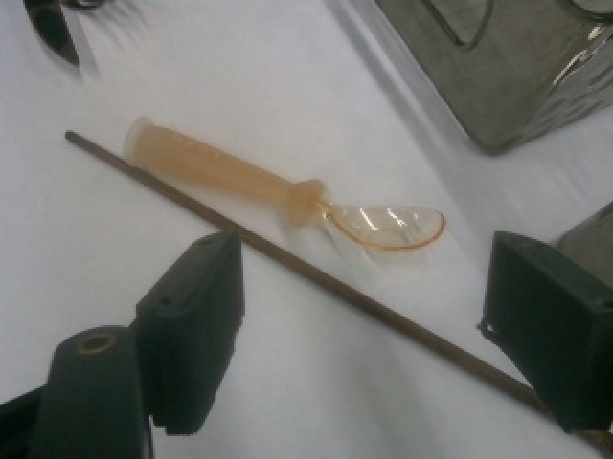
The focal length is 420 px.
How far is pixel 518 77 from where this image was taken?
0.146 m

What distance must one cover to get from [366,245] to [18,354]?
0.441ft

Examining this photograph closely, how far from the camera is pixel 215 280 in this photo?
0.082m

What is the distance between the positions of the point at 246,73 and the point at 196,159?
53 mm

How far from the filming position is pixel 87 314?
6.25 inches

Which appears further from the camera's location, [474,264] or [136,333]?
[474,264]

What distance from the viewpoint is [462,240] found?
171mm

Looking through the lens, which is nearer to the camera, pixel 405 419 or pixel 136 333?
pixel 136 333

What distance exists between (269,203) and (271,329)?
52mm

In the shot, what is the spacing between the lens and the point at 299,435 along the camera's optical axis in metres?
0.144

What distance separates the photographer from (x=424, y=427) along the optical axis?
14.5 centimetres

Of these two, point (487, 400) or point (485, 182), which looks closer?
point (487, 400)

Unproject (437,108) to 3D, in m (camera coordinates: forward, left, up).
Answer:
(0.195, -0.062, 0.058)

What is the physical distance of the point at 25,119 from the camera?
19.0cm

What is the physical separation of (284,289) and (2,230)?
11.5 centimetres

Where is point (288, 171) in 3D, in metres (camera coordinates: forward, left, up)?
(0.182, 0.008, 0.025)

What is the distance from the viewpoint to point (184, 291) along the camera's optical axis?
74 millimetres

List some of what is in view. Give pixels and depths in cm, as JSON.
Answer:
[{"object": "thin brown chopstick", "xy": [159, 188], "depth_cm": 17.8}, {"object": "translucent orange spoon", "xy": [228, 173], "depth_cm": 17.6}]
